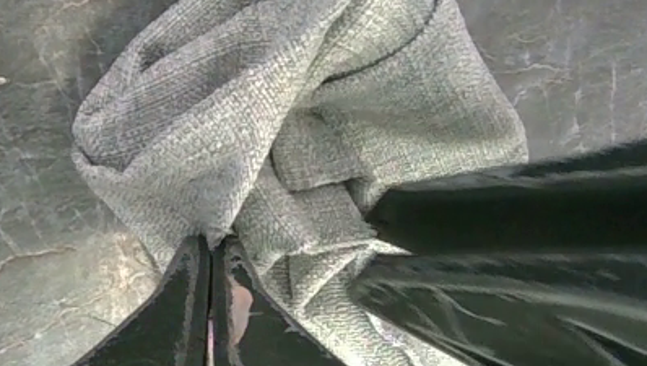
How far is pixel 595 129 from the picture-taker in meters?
0.23

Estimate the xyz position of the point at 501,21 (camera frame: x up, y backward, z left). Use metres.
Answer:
(0.043, -0.196, -0.047)

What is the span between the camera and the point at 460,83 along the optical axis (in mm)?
154

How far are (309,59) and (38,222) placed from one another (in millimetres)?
68

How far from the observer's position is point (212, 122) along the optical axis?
12.5 centimetres

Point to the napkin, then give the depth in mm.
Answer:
(301, 83), 134 mm

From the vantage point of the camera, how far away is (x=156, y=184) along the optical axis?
0.424ft

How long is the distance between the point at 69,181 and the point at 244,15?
52 millimetres

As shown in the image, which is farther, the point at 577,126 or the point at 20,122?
the point at 577,126

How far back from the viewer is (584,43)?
21.6 cm

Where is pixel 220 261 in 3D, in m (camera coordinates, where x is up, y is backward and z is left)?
(-0.014, -0.126, 0.019)

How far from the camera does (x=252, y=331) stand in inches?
3.69

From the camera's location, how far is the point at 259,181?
0.14 meters

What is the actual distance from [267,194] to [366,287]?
1.11 inches

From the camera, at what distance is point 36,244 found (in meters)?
0.15

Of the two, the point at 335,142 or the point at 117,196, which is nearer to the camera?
the point at 117,196

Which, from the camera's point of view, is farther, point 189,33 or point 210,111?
point 189,33
